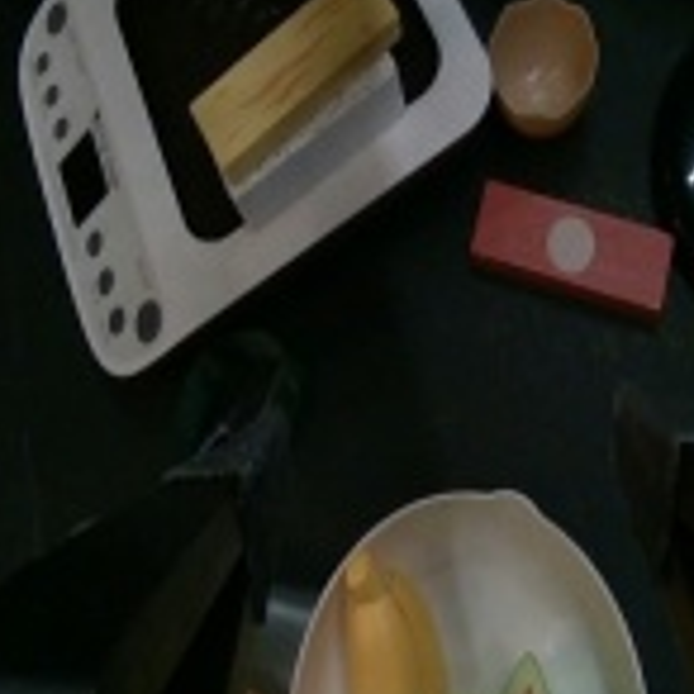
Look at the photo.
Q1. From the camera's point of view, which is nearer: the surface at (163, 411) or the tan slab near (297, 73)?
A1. tan slab near (297, 73)

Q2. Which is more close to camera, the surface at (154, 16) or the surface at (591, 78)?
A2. surface at (591, 78)

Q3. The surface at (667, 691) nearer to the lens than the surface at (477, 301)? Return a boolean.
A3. True

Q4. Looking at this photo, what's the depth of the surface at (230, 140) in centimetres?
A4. 26.6

